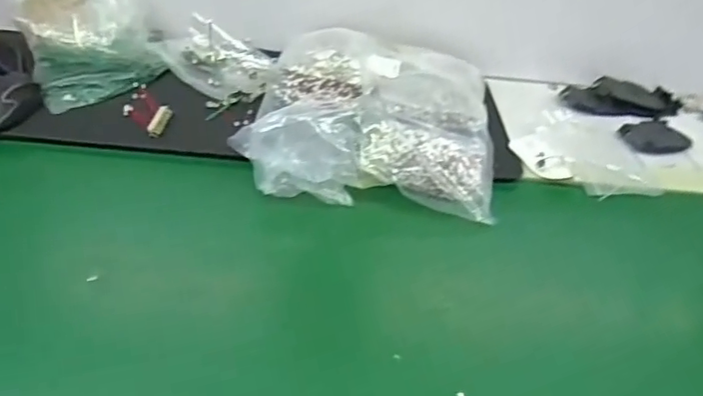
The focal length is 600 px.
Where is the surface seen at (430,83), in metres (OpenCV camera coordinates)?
(0.105, -0.151, 0.792)

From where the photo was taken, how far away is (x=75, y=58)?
805mm

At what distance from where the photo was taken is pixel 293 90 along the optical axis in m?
0.841

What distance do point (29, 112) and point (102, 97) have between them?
0.093m

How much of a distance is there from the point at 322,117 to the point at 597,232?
0.399 meters

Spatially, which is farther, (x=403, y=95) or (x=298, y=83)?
(x=298, y=83)

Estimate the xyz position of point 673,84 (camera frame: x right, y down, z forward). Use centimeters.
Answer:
(78.8, -27.7, 146.5)

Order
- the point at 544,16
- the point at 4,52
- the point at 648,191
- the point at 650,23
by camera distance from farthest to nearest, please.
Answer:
1. the point at 544,16
2. the point at 650,23
3. the point at 4,52
4. the point at 648,191

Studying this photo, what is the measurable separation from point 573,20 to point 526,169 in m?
1.039

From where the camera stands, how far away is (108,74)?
83.4 centimetres

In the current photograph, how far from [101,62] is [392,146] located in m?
0.427

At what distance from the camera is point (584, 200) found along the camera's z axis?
76.8cm

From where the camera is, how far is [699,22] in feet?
4.437

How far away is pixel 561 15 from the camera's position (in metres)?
1.657

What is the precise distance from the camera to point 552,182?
768 millimetres

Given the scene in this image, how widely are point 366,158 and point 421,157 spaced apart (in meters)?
0.069

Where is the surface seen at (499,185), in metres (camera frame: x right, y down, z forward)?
(0.196, -0.017, 0.793)

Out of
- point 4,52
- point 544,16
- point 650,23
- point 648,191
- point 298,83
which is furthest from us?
point 544,16

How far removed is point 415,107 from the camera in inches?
29.70

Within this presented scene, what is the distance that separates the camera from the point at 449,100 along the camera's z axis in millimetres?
787

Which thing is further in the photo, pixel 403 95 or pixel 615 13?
pixel 615 13

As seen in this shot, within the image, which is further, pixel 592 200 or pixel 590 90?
pixel 590 90

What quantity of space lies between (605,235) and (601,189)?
0.223 ft
